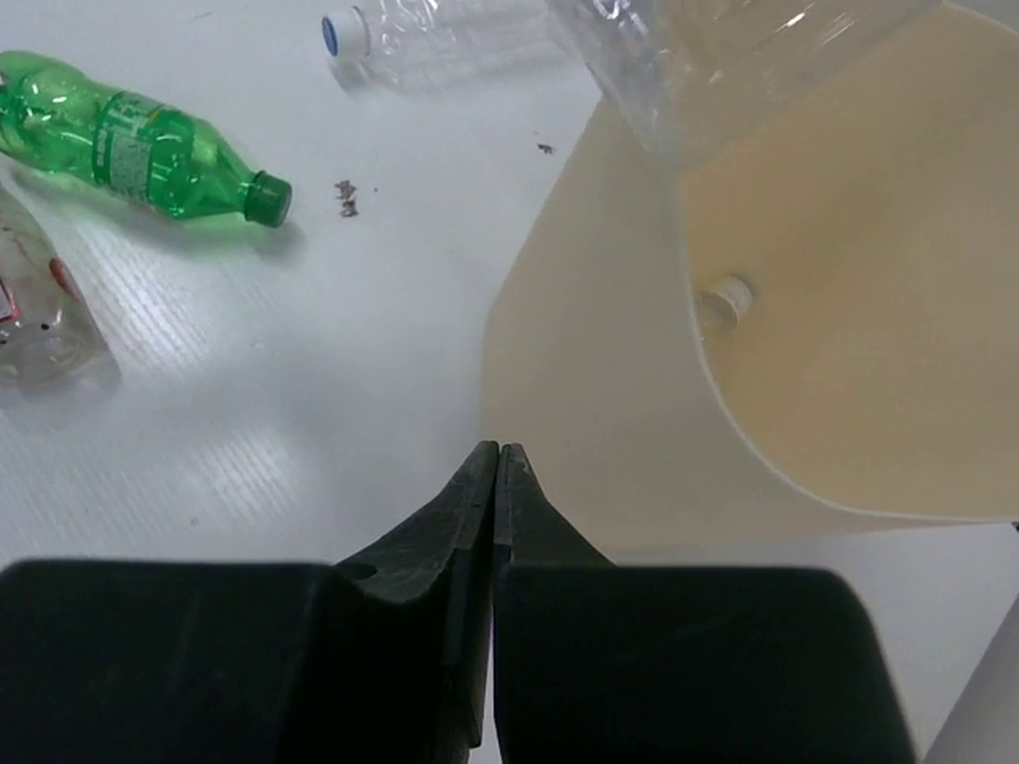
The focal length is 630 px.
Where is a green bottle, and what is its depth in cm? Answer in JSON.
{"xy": [129, 144], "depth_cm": 33.8}
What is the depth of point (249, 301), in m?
0.386
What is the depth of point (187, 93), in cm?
41.8
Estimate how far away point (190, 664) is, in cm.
3.0
